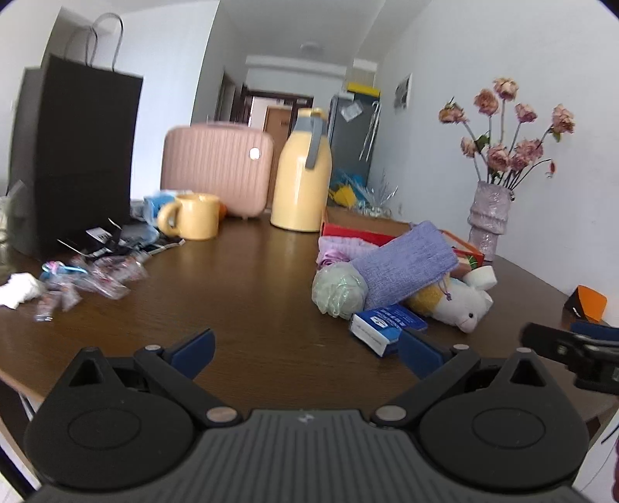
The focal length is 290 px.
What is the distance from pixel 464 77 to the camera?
1214 mm

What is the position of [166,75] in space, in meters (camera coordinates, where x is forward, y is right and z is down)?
(2.308, -1.483, -1.924)

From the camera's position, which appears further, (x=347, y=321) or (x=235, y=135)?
(x=235, y=135)

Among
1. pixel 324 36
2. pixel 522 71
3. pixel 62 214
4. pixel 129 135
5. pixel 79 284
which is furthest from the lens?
pixel 324 36

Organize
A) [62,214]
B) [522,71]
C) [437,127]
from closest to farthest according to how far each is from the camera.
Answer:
[62,214], [522,71], [437,127]

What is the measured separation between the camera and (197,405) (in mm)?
62

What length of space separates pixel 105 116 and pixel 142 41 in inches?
124.26

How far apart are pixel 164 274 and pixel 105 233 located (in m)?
0.185

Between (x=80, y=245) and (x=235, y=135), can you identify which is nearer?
(x=80, y=245)

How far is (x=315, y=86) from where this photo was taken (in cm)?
428.4

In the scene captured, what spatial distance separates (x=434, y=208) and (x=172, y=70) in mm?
2821

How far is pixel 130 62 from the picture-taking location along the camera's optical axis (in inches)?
86.55

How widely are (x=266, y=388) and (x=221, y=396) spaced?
1.44 inches

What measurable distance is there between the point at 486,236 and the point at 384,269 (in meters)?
0.627

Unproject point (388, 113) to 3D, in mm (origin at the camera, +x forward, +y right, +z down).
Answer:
(2661, 835, -1510)

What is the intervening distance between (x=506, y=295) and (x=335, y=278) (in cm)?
43.2

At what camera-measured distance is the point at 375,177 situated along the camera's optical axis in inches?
115.81

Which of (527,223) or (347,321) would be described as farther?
(527,223)

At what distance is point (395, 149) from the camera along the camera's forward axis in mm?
2383

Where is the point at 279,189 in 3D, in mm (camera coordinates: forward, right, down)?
(710, -70, -174)

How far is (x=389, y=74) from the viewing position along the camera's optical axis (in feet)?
8.733

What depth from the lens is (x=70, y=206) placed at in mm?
355

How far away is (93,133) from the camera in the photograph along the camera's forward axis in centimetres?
36.6
